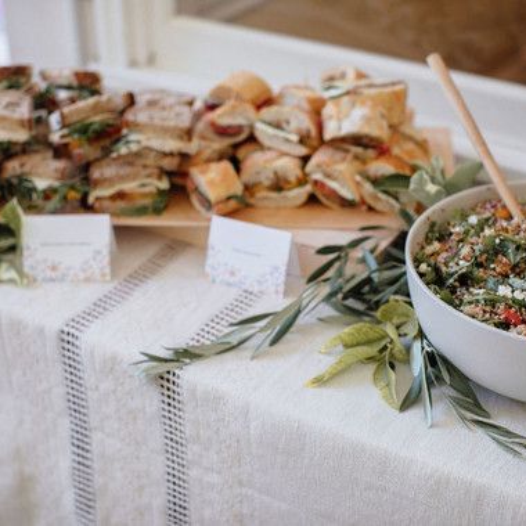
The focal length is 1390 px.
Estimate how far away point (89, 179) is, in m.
1.427
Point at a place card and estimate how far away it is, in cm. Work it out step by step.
Pixel: (67, 247)
Edges: (22, 247), (111, 248)
Span in pixels = √((111 - 22)² + (248 - 247)²) = 89 px
Real span ≈ 8.9 cm
Depth = focal length × real span / span in pixels = 1390 × 8.9 / 89 = 139.0 cm
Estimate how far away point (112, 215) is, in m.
1.429
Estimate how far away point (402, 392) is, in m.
1.260
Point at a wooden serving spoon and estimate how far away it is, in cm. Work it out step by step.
Pixel: (474, 133)
Edges: (432, 53), (519, 218)
Span in pixels = √((519 - 432)² + (218 - 53)²) = 187 px
Real span ≈ 17.4 cm
Depth = focal length × real span / span in pixels = 1390 × 17.4 / 187 = 129.3 cm
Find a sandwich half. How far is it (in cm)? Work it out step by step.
Pixel: (42, 183)
Edges: (0, 170), (85, 193)
Span in pixels = √((85 - 0)² + (193 - 170)²) = 88 px
Real span ≈ 8.9 cm
Depth = focal length × real span / span in pixels = 1390 × 8.9 / 88 = 140.6 cm
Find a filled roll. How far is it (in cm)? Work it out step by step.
Pixel: (274, 179)
Edges: (241, 166), (310, 193)
Span in pixels = √((310 - 241)² + (193 - 166)²) = 74 px
Real span ≈ 7.7 cm
Depth = focal length × real span / span in pixels = 1390 × 7.7 / 74 = 144.6 cm
